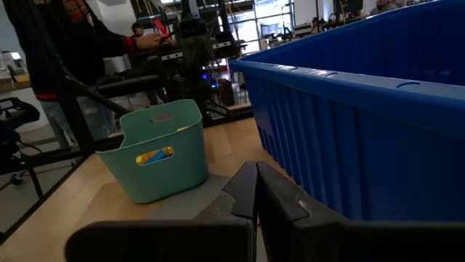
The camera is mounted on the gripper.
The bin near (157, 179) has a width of 16.0 cm.
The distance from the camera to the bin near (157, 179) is 40.1 cm.
